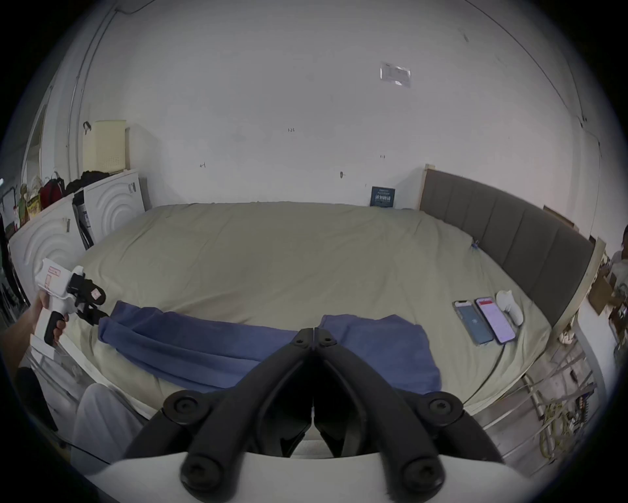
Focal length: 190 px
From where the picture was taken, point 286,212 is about 0.92m away.
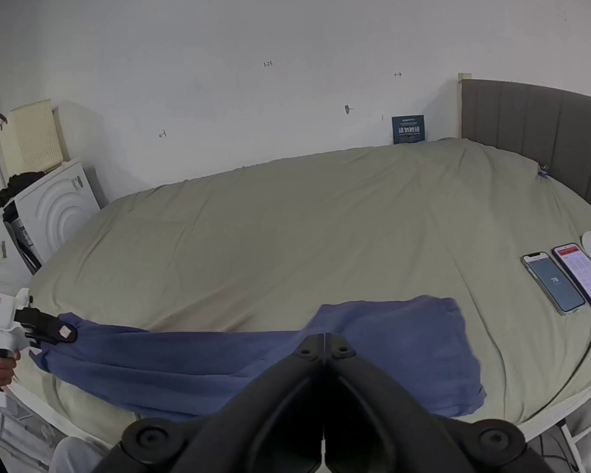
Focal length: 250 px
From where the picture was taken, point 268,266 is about 0.47m away.
